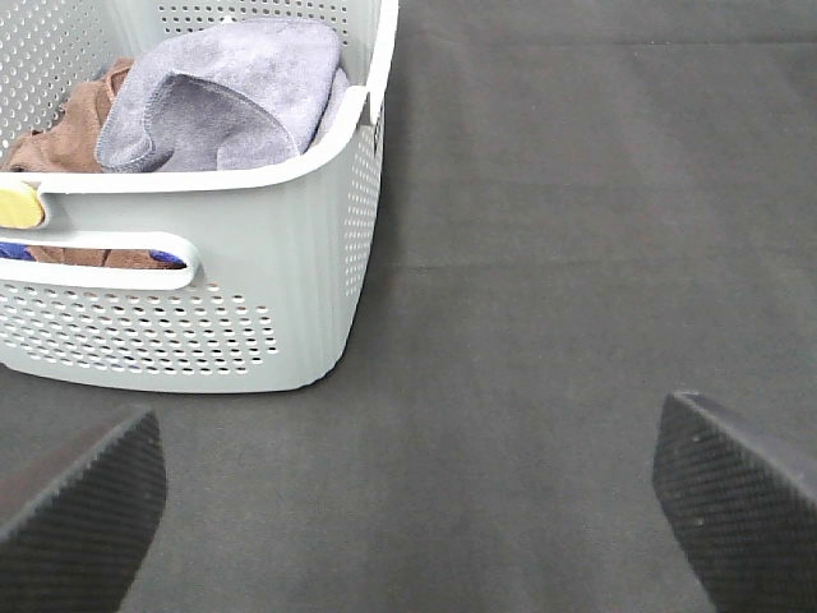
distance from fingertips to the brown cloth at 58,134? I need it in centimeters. 43.7
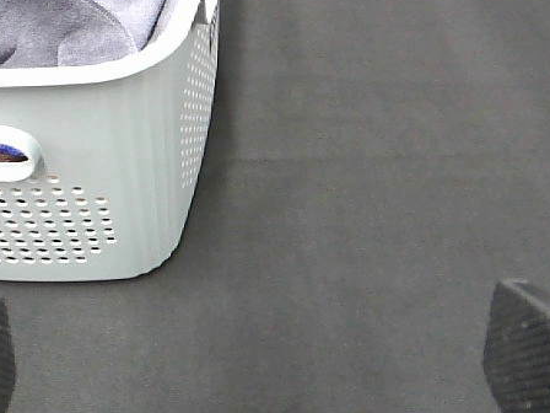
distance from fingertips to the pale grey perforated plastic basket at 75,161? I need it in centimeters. 19.5
